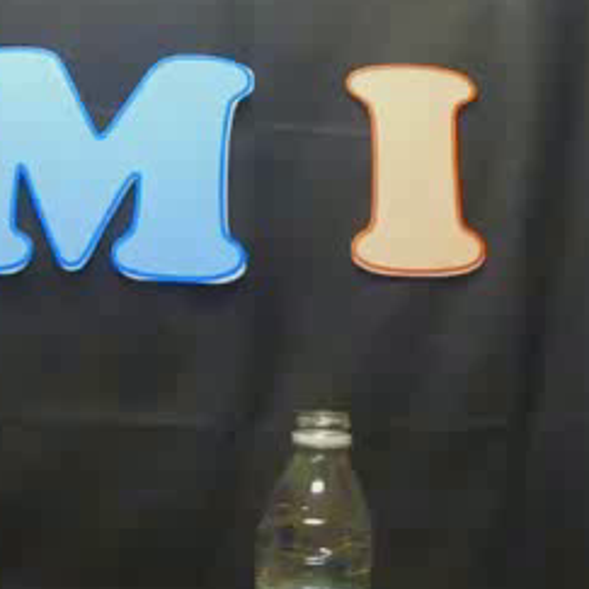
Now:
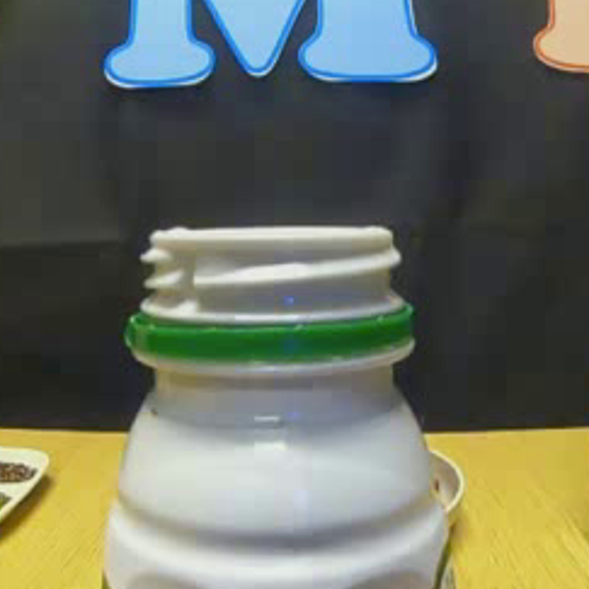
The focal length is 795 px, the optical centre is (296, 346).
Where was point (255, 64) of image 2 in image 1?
[69, 258]
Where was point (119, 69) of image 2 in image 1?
out of view
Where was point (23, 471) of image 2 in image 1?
out of view
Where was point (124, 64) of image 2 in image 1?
out of view
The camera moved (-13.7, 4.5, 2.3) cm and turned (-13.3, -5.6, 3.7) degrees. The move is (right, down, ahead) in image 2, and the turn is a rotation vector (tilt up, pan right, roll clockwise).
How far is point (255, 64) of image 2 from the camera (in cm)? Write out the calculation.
In image 1: (69, 258)
Lens distortion: too large to triangulate
Depth ≈ 79.5 cm
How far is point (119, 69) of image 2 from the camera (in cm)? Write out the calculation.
In image 1: out of view, so can't triangulate
Depth ≈ 79.6 cm
